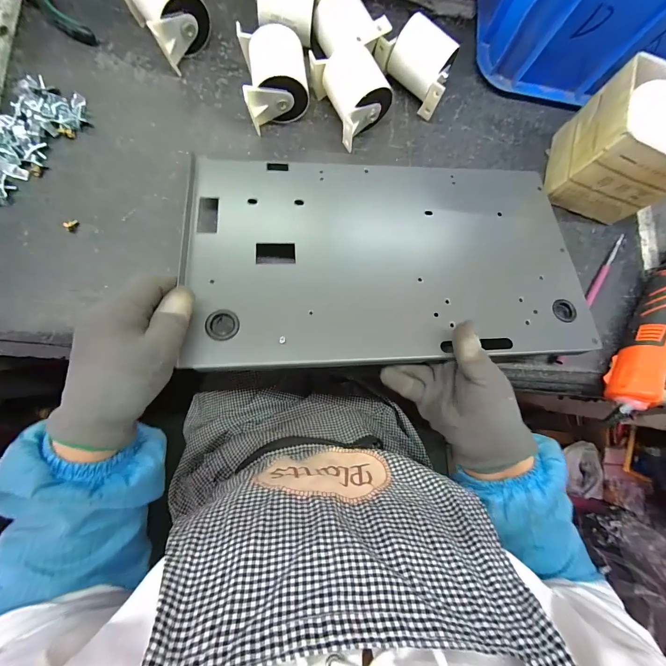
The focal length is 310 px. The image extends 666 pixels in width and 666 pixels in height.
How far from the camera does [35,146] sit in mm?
334

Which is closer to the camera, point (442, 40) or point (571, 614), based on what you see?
point (571, 614)

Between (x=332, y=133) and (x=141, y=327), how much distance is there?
0.32m

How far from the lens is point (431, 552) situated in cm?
21.1

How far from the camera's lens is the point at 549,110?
17.19 inches

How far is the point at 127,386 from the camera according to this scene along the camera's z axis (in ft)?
0.75

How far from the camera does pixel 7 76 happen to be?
0.35 meters

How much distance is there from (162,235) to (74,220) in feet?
0.28

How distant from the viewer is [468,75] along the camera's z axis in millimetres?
431

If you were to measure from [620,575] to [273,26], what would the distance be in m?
1.17

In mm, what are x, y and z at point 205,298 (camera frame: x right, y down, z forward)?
(-119, -32, 291)

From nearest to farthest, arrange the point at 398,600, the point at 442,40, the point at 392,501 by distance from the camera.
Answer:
the point at 398,600 → the point at 392,501 → the point at 442,40

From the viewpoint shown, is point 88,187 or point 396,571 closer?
point 396,571

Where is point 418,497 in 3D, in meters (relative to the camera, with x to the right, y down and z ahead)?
(0.070, 0.136, 0.257)

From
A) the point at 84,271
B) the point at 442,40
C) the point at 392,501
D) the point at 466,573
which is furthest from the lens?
the point at 442,40

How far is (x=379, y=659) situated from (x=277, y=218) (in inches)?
13.57

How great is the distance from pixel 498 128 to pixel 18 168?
1.885ft

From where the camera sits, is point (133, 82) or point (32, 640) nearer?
point (32, 640)

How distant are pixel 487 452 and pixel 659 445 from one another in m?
0.85

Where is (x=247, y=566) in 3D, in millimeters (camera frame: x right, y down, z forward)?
(-51, 139, 186)

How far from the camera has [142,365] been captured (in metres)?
0.23

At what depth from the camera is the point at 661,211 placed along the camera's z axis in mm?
444

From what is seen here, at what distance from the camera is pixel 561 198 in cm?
40.2
